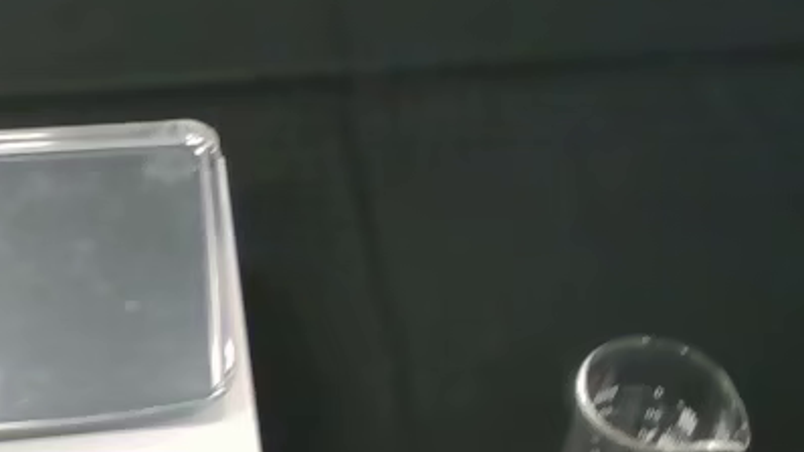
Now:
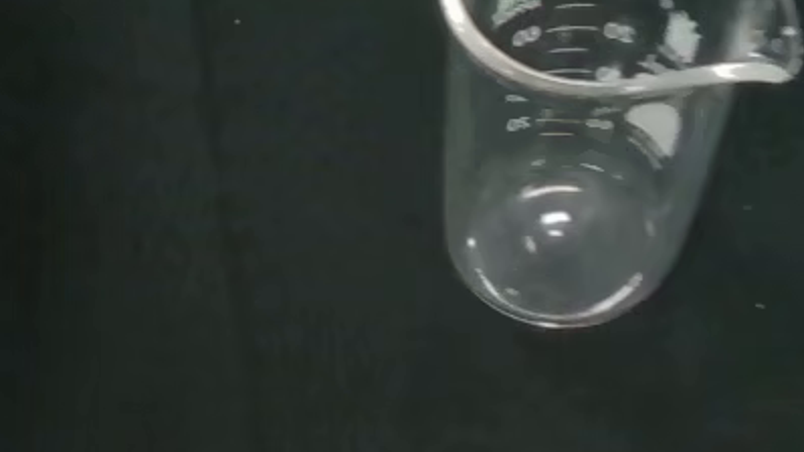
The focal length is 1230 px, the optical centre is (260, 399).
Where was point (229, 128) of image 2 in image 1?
[420, 442]
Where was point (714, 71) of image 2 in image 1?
[707, 445]
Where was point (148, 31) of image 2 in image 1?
[369, 382]
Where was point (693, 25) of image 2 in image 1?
[694, 414]
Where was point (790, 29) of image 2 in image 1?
[744, 426]
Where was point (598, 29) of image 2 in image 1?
[642, 411]
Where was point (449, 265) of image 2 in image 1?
out of view
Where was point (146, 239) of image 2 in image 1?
out of view
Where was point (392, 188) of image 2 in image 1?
out of view
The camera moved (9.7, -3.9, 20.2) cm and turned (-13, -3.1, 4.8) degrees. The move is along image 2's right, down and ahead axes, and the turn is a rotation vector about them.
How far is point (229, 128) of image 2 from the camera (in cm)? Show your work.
Same point in image 1: (420, 442)
Lens distortion: small
Without the rotation = (420, 442) rotated by (13, 3.1, -4.8) degrees = (483, 142)
Disparity in x = 483 − 229 = 254 px
Pixels from centre = 483 − 260 = 223 px
Depth = (focal length × move right − pixels from centre × move ahead) / disparity = (1230 × 9.7 − 223 × 20.2) / 254 = (11931 − 4504.6) / 254 = 7426.4 / 254 = 29.2 cm
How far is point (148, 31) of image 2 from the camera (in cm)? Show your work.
Same point in image 1: (369, 382)
Lens distortion: small
Without the rotation = (369, 382) rotated by (13, 3.1, -4.8) degrees = (427, 84)
Disparity in x = 427 − 148 = 279 px
Pixels from centre = 427 − 260 = 167 px
Depth = (focal length × move right − pixels from centre × move ahead) / disparity = (1230 × 9.7 − 167 × 20.2) / 279 = (11931 − 3373.4) / 279 = 8557.6 / 279 = 30.7 cm
